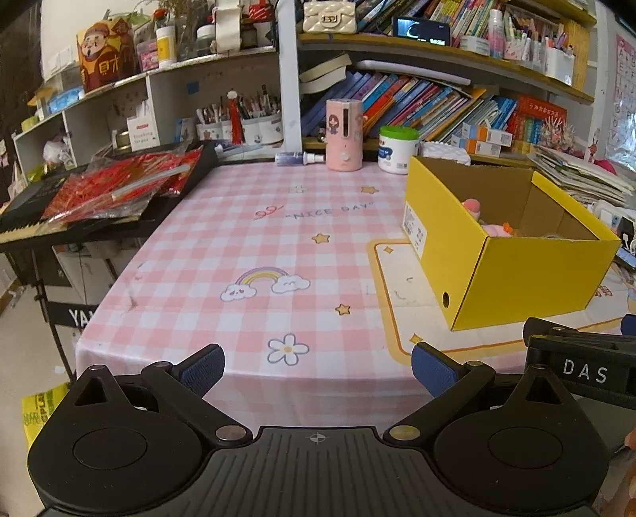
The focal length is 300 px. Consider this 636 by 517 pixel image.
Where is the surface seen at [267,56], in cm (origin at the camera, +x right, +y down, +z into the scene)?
(-16.9, -70.6, 76.3)

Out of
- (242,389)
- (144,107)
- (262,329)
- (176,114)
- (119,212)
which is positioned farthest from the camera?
(176,114)

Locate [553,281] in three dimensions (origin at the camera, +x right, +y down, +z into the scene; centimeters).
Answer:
(24.8, 0.7, 24.3)

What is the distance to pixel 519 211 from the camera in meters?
0.42

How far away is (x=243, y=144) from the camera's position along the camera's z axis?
32.10 inches

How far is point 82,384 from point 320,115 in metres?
0.78

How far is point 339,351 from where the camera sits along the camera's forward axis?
0.28 meters

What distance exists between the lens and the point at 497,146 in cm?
67.0

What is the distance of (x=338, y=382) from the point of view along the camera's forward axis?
9.97 inches

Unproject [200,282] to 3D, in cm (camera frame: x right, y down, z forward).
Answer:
(-15.0, 1.0, 35.4)

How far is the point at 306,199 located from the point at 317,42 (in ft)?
1.40

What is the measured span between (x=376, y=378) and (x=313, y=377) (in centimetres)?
5.6

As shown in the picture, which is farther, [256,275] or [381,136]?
[381,136]

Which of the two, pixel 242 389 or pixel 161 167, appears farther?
pixel 161 167

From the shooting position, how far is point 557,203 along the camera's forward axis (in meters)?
0.33

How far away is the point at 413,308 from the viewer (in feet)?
1.03

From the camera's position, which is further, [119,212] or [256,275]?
[119,212]

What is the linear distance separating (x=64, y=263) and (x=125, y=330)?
4.027ft

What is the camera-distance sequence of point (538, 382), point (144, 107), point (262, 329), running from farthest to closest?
point (144, 107) → point (262, 329) → point (538, 382)

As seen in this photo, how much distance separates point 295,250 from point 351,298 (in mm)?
116

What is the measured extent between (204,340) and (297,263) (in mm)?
155

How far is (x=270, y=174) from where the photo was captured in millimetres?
638

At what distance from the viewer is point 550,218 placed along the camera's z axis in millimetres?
356
